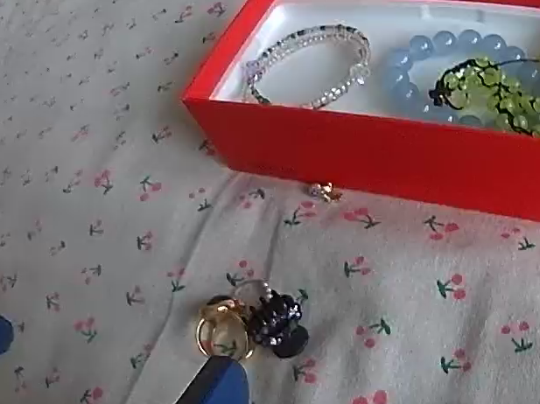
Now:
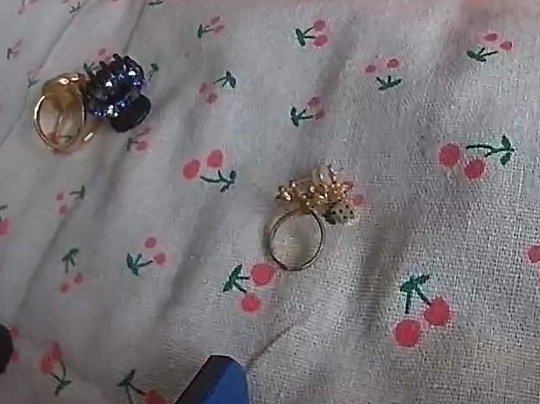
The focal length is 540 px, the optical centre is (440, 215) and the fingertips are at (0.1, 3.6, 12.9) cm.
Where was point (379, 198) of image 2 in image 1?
out of view
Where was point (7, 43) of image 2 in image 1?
[134, 231]
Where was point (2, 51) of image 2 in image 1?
[130, 238]
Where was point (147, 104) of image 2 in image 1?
[305, 334]
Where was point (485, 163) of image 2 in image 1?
out of view
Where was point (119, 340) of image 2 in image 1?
out of view
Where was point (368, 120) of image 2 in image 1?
[507, 376]
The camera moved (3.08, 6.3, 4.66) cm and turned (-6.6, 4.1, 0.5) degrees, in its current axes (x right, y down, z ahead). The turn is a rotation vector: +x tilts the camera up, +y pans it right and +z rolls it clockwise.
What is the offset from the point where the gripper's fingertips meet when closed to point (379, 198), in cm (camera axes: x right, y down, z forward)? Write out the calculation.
Same point in image 1: out of view, so can't triangulate
Depth ≈ 13.8 cm
Right of the camera = (x - centre x) * depth / focal length = (379 - 440) * 13.8 / 540 = -1.6 cm
Down from the camera = (y - centre y) * depth / focal length = (198 - 215) * 13.8 / 540 = -0.4 cm
Offset = (right, down, depth) - fingertips = (-1.6, -0.4, 13.8) - (0.1, 3.6, 12.9) = (-1.7, -4.0, 0.9) cm
Between the fingers? no
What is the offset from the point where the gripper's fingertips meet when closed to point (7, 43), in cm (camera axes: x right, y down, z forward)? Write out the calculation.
Same point in image 1: (134, 231)
Lens distortion: too large to triangulate
Depth ≈ 18.4 cm
Right of the camera ≈ -20.4 cm
Down from the camera ≈ -8.1 cm
Offset = (right, down, depth) - fingertips = (-20.4, -8.1, 18.4) - (0.1, 3.6, 12.9) = (-20.5, -11.7, 5.5) cm
Between the fingers? no
